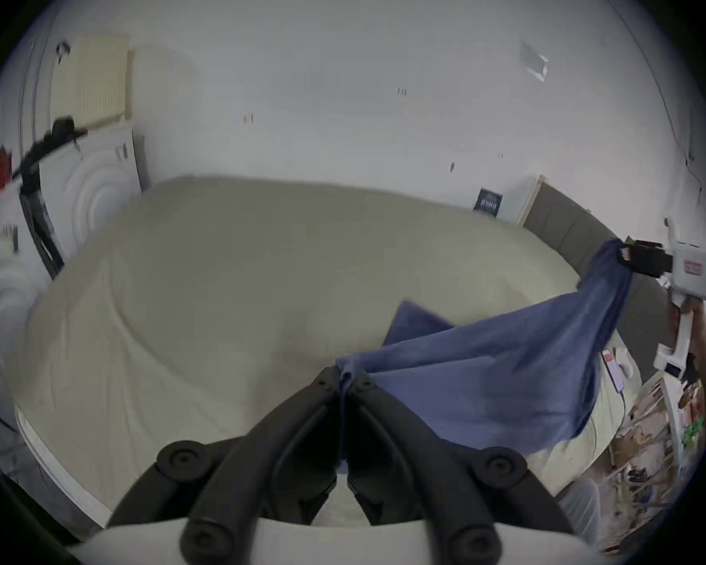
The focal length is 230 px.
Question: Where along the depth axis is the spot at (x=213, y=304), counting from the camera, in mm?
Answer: 343 millimetres

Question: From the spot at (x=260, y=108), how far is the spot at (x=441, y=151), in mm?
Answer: 842 millimetres

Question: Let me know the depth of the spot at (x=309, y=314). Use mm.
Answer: 371 millimetres

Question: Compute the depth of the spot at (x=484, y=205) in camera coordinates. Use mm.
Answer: 1098 millimetres

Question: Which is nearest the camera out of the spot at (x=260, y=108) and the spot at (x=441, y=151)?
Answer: the spot at (x=260, y=108)

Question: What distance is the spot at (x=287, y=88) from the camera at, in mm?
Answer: 663 millimetres

